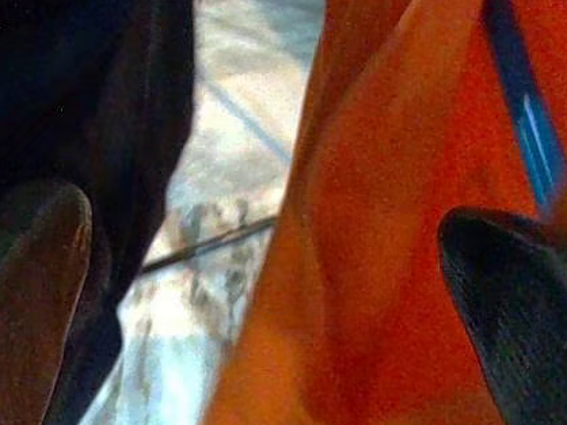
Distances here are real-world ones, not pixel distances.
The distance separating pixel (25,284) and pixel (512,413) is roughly 7.1 centimetres.
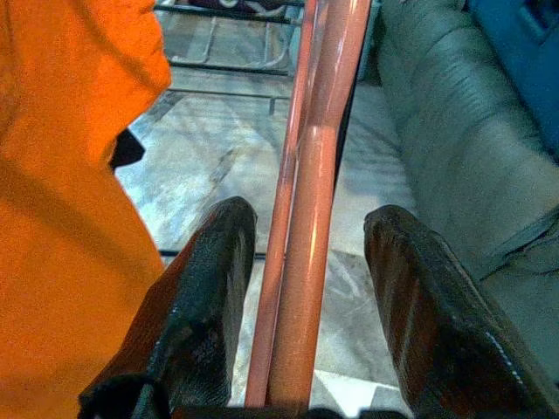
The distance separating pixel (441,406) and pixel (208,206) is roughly 91.0 centimetres.
